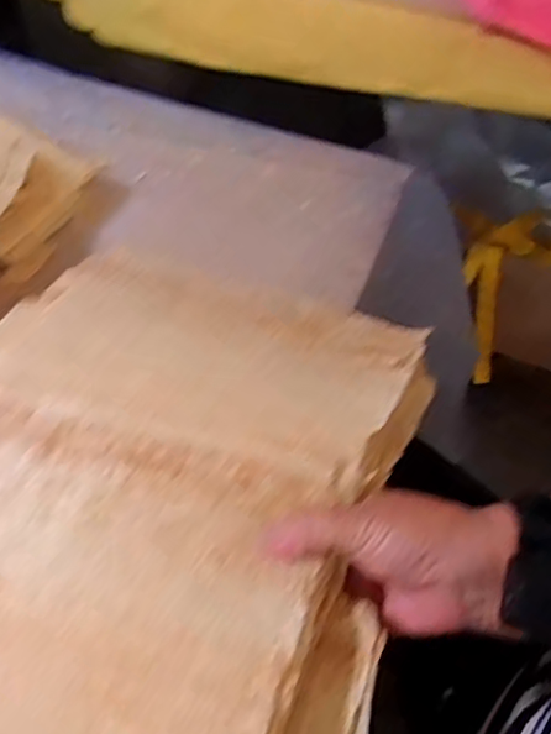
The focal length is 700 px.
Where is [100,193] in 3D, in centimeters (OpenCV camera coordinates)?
(-15.7, -15.7, 63.5)

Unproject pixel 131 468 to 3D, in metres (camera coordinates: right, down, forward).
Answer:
(-0.086, 0.060, 0.430)

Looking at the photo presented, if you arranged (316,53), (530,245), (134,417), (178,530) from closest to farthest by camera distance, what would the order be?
(178,530) → (134,417) → (316,53) → (530,245)

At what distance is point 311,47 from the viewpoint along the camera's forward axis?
1.990 ft

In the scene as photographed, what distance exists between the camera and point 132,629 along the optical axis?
37.9cm

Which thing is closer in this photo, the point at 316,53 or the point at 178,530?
the point at 178,530

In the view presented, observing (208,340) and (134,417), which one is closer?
(134,417)

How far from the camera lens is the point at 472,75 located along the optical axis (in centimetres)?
55.9

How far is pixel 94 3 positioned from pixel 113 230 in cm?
23.3

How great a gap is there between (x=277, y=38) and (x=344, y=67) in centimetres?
6.7

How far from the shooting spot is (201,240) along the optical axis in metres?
0.593

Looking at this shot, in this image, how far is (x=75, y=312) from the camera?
0.529 m

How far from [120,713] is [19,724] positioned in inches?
1.94

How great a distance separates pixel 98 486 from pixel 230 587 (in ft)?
0.330

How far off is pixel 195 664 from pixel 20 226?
0.391 m

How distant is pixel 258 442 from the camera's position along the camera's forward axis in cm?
43.5

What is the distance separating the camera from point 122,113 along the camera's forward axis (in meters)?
0.703

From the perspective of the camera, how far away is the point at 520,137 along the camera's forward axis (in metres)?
0.923

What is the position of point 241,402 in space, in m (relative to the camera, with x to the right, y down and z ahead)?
(-0.022, 0.023, 0.464)

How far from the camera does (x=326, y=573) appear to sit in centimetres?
39.5

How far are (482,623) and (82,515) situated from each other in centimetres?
23.0

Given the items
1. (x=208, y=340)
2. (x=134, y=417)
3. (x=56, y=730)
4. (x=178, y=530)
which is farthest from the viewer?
(x=208, y=340)

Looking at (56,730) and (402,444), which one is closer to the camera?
(56,730)
